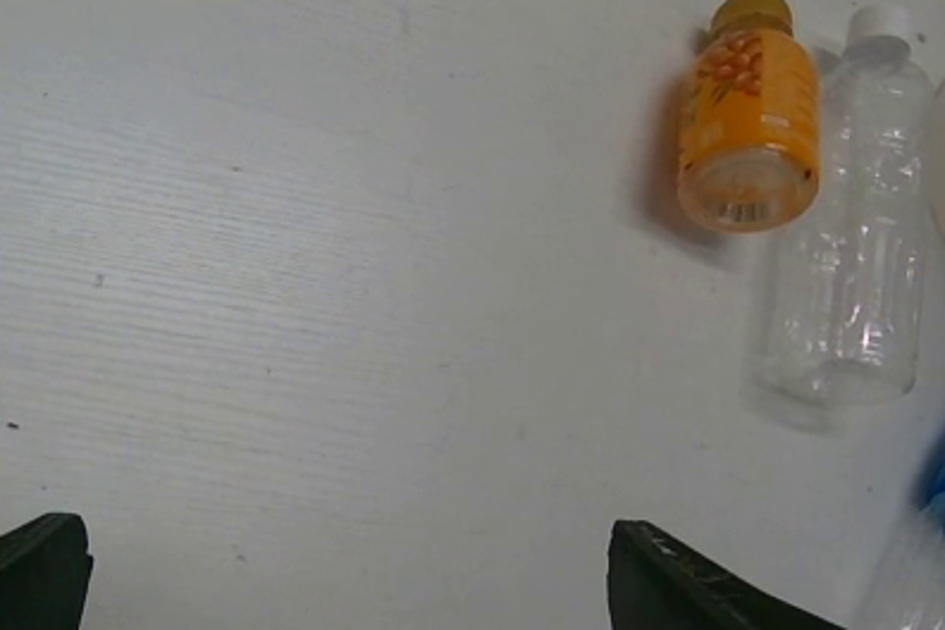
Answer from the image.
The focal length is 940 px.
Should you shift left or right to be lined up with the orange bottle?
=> right
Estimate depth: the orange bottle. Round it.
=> about 0.42 metres
